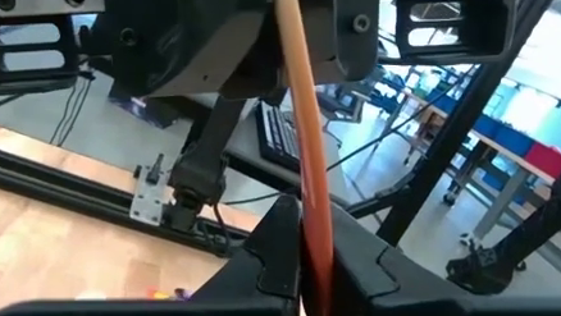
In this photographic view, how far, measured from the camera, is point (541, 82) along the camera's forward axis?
15.651 ft

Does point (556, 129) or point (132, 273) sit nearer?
point (132, 273)

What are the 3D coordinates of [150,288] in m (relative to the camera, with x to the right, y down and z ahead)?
(-0.181, 0.180, 0.573)

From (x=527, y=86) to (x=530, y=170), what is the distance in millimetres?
1672

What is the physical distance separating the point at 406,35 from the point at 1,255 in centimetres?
54.7

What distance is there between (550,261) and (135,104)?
146.52 inches

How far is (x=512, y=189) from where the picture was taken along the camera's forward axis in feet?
12.978

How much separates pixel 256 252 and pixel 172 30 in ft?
0.235

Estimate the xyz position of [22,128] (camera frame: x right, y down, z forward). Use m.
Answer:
(-1.505, -0.170, 2.316)

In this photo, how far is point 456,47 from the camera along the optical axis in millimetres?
157

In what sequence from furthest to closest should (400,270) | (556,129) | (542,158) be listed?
(556,129)
(542,158)
(400,270)

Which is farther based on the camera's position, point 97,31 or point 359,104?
point 359,104

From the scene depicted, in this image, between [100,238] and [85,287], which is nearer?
[85,287]

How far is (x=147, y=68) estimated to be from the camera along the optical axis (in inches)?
4.65

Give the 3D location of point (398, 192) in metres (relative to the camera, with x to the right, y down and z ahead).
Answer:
(0.204, 0.059, 0.735)

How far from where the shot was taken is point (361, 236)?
0.264ft

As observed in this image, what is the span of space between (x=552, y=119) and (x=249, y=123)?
4699 millimetres

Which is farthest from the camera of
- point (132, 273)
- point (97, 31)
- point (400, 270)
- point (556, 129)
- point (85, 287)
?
point (556, 129)

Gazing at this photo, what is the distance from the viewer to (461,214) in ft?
15.816

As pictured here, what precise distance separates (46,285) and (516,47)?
74.7 cm

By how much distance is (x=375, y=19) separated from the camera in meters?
0.125

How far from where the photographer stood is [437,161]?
72.1cm

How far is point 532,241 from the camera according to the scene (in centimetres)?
82.6
